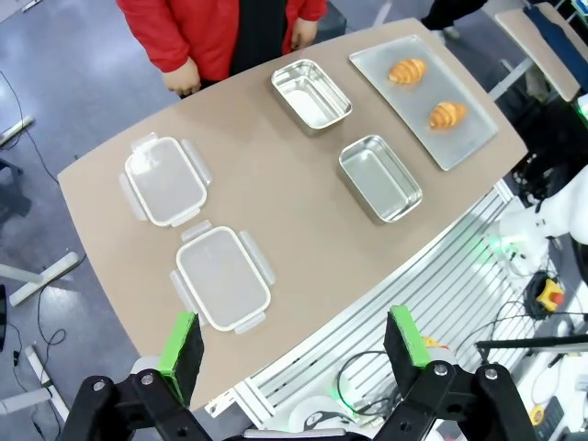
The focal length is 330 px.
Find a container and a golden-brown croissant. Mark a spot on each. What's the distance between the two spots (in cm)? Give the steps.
Container: pixel (374, 175), depth ≈ 74.2 cm
Golden-brown croissant: pixel (409, 71), depth ≈ 81.0 cm
Offset across the image ≈ 33.5 cm
Depth offset = 81.0 − 74.2 = 6.8 cm
Straight-line distance = √(offset across the image² + depth offset²) = √(33.5² + 6.8²) = 34.2 cm
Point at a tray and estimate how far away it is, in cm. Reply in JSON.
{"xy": [450, 146], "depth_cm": 80.8}
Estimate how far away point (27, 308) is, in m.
1.291
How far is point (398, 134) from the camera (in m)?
0.790
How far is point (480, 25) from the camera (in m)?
2.471
